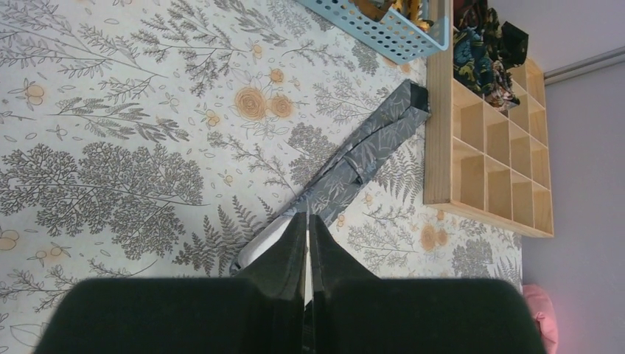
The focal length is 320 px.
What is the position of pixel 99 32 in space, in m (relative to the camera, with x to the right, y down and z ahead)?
(-0.195, -0.135, 0.285)

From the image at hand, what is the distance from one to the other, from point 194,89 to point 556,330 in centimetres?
82.8

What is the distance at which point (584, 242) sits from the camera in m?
0.72

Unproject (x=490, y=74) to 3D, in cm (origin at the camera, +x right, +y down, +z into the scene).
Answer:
(34.2, -20.4, 60.8)

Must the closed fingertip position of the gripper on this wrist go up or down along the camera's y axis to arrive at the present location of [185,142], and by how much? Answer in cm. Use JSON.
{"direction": "up", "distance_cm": 5.7}

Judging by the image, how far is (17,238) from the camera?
237 mm

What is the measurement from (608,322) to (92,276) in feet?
3.01

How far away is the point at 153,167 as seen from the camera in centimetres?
29.8

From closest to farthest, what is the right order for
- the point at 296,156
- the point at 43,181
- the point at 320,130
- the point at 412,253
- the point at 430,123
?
the point at 43,181, the point at 296,156, the point at 320,130, the point at 412,253, the point at 430,123

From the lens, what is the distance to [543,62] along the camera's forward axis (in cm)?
81.9

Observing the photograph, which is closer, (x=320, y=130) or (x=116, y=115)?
(x=116, y=115)

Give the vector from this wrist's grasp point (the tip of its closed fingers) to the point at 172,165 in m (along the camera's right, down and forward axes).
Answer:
(-0.136, -0.033, 0.159)

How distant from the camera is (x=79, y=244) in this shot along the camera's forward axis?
25.8 cm

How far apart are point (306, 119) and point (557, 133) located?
766 millimetres

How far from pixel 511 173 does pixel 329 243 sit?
0.69 m

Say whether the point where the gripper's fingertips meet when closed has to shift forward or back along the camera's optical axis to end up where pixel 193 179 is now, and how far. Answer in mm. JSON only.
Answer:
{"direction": "forward", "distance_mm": 170}

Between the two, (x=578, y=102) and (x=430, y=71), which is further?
(x=578, y=102)

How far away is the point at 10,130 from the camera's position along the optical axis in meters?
0.24

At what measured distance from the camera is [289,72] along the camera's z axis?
40.7 cm

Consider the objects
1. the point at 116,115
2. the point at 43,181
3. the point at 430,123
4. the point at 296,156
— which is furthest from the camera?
the point at 430,123

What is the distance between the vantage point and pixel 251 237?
0.35m

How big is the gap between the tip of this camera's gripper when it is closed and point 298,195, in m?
0.24

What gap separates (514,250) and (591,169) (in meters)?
0.27

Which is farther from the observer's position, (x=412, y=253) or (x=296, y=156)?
(x=412, y=253)

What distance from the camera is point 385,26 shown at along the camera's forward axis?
1.463 ft

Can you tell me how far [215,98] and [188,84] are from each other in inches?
1.19

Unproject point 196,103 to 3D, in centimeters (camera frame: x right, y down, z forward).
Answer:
(-12.3, -8.0, 33.0)
